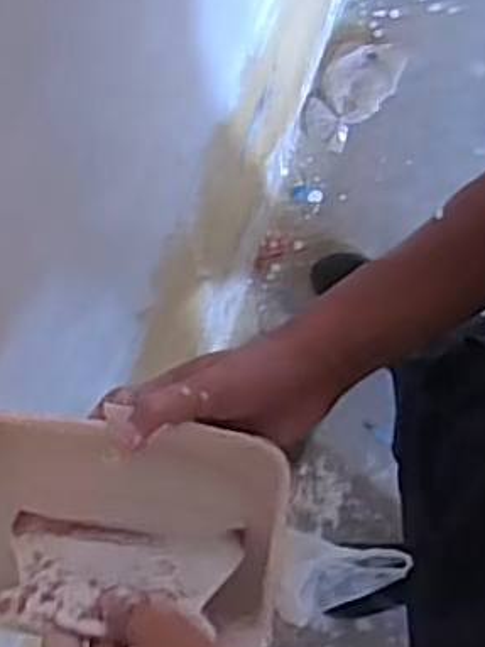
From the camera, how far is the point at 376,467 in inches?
60.07

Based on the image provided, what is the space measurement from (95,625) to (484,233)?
0.988 ft

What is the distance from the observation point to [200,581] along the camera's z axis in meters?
0.50

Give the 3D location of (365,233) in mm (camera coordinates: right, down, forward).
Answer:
(215, -157, 1665)

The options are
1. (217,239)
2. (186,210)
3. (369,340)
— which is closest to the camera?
(369,340)

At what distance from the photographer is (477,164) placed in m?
1.71

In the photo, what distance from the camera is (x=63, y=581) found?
1.581ft

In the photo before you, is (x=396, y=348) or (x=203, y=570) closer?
(x=203, y=570)

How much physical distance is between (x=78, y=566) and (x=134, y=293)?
0.54m

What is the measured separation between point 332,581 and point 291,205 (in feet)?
2.06

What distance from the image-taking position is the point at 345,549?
144.7 centimetres

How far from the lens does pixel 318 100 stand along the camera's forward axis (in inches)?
67.02

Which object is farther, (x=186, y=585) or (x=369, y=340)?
(x=369, y=340)

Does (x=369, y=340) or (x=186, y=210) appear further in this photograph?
(x=186, y=210)

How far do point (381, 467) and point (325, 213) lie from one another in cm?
44.5

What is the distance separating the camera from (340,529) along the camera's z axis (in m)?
1.51

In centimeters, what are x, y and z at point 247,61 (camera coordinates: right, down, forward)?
(0.6, -31.9, 114.6)

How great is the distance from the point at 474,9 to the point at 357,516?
3.118 ft

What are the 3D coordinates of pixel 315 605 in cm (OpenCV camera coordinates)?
(10.7, 41.5, 144.1)

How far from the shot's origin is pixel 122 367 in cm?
100.2

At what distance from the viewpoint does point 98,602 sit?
47.4 centimetres

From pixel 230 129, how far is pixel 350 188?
21.48 inches

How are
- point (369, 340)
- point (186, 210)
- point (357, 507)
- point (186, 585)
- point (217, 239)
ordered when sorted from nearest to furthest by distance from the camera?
1. point (186, 585)
2. point (369, 340)
3. point (186, 210)
4. point (217, 239)
5. point (357, 507)
